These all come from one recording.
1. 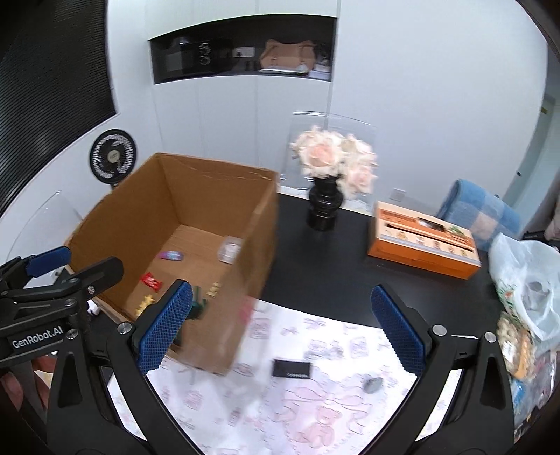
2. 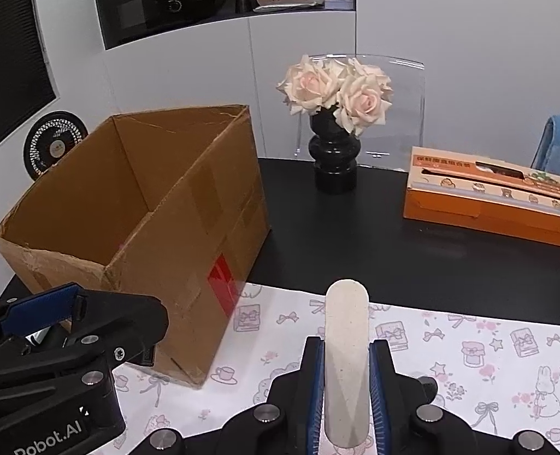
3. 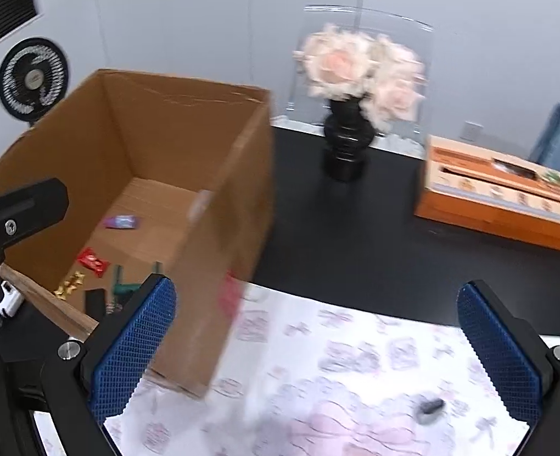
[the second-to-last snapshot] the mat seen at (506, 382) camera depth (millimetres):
310
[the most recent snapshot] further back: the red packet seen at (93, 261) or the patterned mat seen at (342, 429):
red packet
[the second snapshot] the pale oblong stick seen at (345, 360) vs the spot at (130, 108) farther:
spot at (130, 108)
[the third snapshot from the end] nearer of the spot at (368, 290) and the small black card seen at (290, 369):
small black card seen at (290, 369)
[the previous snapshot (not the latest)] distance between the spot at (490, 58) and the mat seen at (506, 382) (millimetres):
1184
